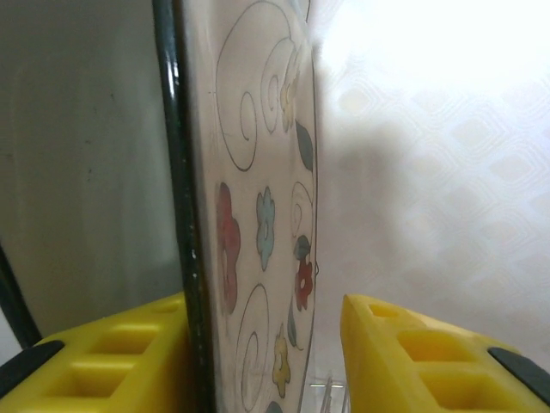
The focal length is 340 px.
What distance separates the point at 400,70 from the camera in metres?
0.306

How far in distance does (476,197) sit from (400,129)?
0.320 ft

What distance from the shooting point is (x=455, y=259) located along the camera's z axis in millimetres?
346

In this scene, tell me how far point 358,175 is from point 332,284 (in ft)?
0.468

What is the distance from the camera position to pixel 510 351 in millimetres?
64

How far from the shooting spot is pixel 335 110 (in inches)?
13.39

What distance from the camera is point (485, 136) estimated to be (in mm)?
299

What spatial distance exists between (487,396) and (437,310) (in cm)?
36.3

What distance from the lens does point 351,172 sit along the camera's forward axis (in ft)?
1.171

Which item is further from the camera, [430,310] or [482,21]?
[430,310]

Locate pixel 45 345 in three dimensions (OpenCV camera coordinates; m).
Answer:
(-0.043, 0.027, 0.063)

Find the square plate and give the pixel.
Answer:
(259, 216)

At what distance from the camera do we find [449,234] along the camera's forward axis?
0.340m

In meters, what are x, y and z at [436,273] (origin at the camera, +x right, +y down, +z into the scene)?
(0.175, 0.073, 0.360)

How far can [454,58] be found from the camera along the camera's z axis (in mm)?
288

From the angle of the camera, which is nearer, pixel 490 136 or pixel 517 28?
pixel 517 28

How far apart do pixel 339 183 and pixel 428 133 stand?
100 millimetres

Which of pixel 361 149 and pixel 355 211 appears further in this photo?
pixel 355 211
